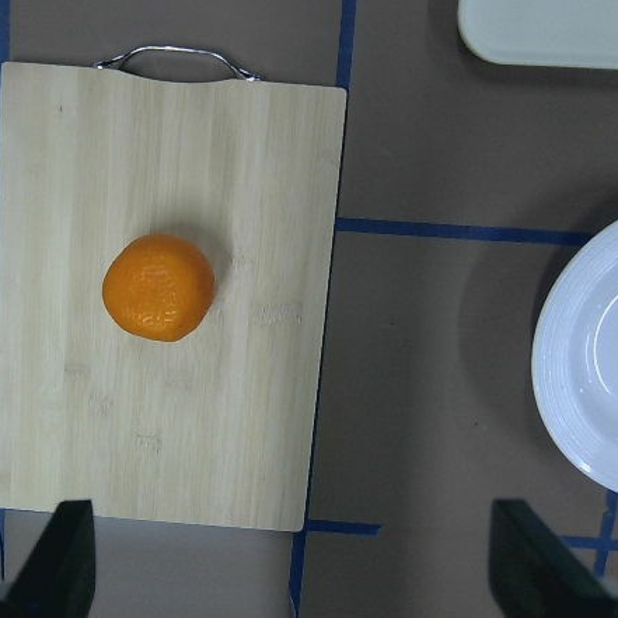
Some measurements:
* **proximity winner the orange vs the wooden cutting board:** the orange
* **gripper opening for the orange:** 7 centimetres
